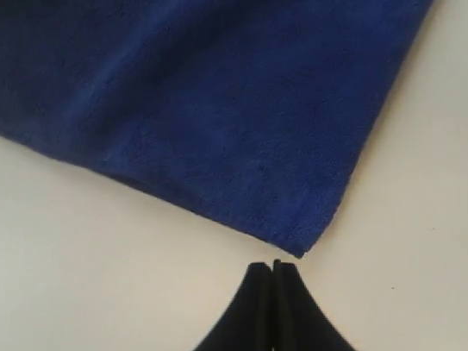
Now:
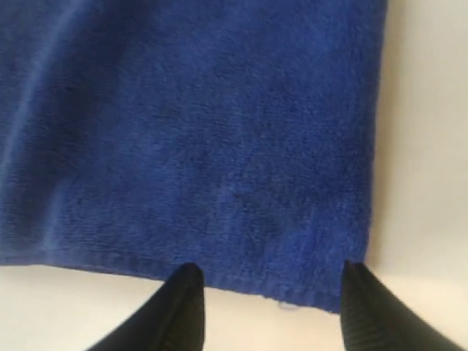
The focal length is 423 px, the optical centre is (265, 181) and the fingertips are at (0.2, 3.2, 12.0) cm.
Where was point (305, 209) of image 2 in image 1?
[300, 190]
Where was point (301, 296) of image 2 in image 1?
[282, 240]
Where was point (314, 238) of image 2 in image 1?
[300, 209]
